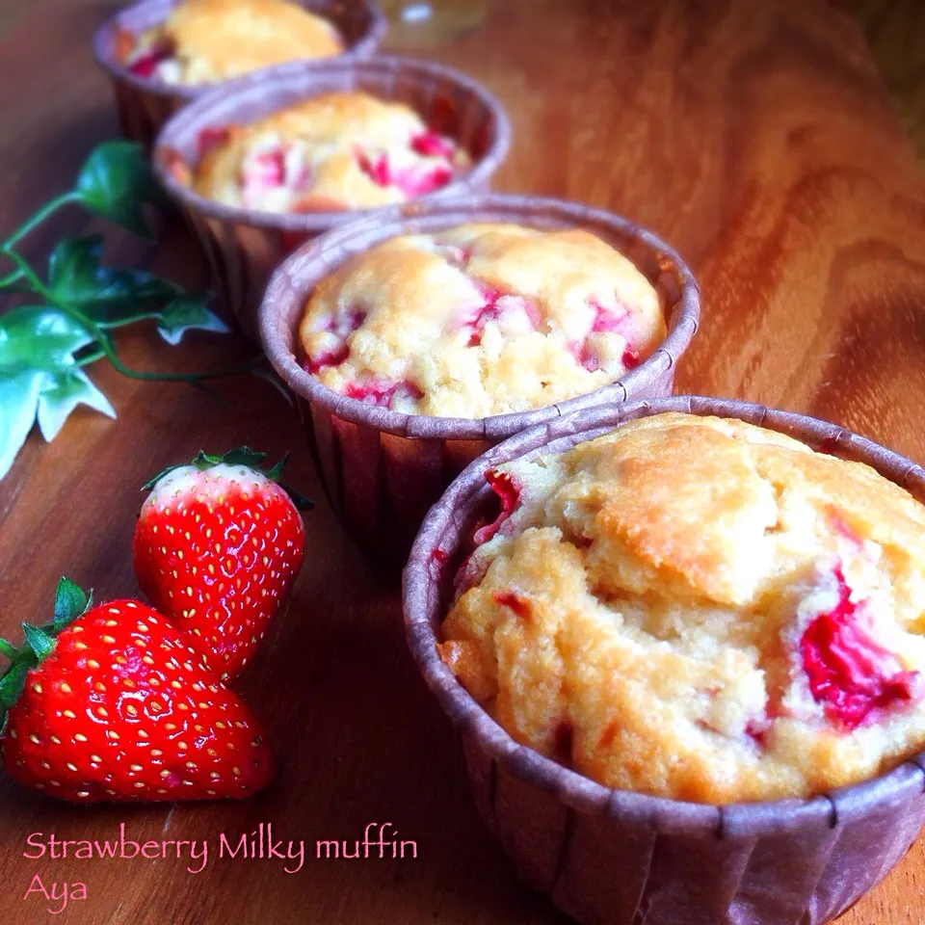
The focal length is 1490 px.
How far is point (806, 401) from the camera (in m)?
0.253
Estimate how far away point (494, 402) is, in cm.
21.7
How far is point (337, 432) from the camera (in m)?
0.220
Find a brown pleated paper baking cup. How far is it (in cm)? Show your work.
Location: (422, 445)
Edges: (310, 445), (661, 241)
Size in the image = √((661 - 310)² + (445 - 241)²) = 406 px
Actual size ≈ 6.2 cm
Distance = focal length · actual size / size in the image = 1490 · 6.2 / 406 = 22.8 cm
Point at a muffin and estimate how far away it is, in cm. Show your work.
Location: (464, 341)
Edges: (303, 403), (680, 260)
Size in the image = √((680 - 303)² + (403 - 260)²) = 403 px
Actual size ≈ 6.2 cm
Distance = focal length · actual size / size in the image = 1490 · 6.2 / 403 = 22.9 cm
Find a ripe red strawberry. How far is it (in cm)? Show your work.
Location: (219, 551)
Edges: (219, 457), (221, 676)
Size in the image = √((221 - 219)² + (676 - 457)²) = 219 px
Actual size ≈ 3.1 cm
Distance = focal length · actual size / size in the image = 1490 · 3.1 / 219 = 21.1 cm
